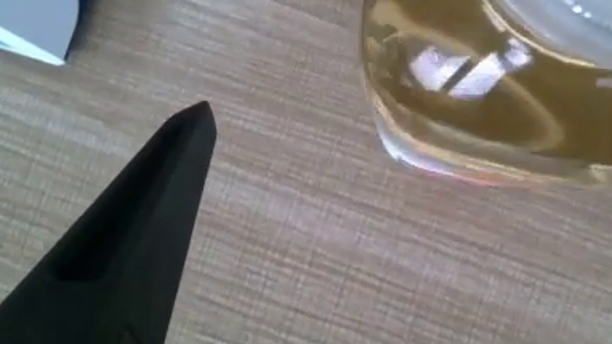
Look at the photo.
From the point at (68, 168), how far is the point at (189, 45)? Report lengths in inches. Approximately 2.9 inches.
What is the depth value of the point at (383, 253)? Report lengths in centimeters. Roughly 21.2 centimeters from the viewpoint.
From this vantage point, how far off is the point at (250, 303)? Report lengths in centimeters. I'd estimate 22.0 centimeters.
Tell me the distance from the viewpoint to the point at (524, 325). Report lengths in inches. Maybe 8.0 inches.
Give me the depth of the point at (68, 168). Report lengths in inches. Close to 9.2 inches.
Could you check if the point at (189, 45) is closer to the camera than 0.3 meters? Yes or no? yes
